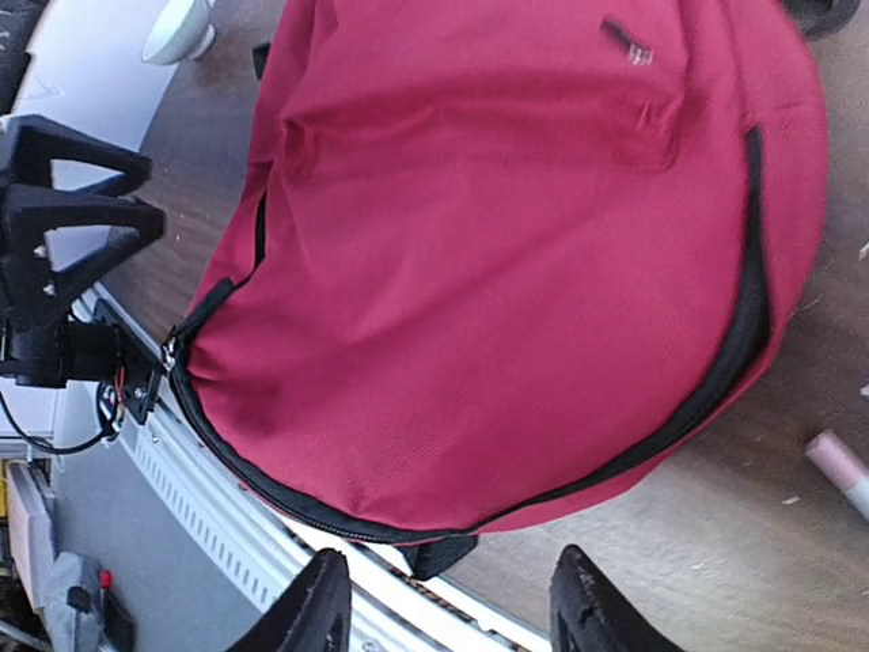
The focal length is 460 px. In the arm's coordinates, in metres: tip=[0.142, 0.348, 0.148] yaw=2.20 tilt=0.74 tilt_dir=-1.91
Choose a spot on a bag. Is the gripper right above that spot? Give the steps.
Bag: pixel (516, 258)
Where the gripper would land: (544, 500)
Offset right in the picture ≈ -0.009 m
Offset up in the picture ≈ 0.096 m
Picture right, in the arm's axes = (cos(yaw), sin(yaw)) = (cos(2.20), sin(2.20)) = (-0.589, 0.808)
Picture up, in the arm's axes = (-sin(yaw), cos(yaw)) = (-0.808, -0.589)
Move = offset right × picture right + offset up × picture up = -0.009 × (-0.589, 0.808) + 0.096 × (-0.808, -0.589) = (-0.072, -0.064) m
Goal = tip + move = (0.142, 0.348) + (-0.072, -0.064) = (0.070, 0.284) m
Distance to move = √((-0.072)² + (-0.064)²) = 0.096 m
Lined up (within 0.02 m)? 0.096 ≥ 0.02, so no
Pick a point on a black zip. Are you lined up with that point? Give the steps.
Black zip: pixel (740, 340)
Where the gripper would land: (544, 500)
Offset right in the picture ≈ 0.076 m
Offset up in the picture ≈ 0.055 m
Picture right, in the arm's axes = (cos(yaw), sin(yaw)) = (cos(2.20), sin(2.20)) = (-0.589, 0.808)
Picture up, in the arm's axes = (-sin(yaw), cos(yaw)) = (-0.808, -0.589)
Move = offset right × picture right + offset up × picture up = 0.076 × (-0.589, 0.808) + 0.055 × (-0.808, -0.589) = (-0.089, 0.029) m
Goal = tip + move = (0.142, 0.348) + (-0.089, 0.029) = (0.053, 0.377) m
Distance to move = √((-0.089)² + 0.029²) = 0.094 m
Lined up (within 0.02 m)? 0.094 ≥ 0.02, so no
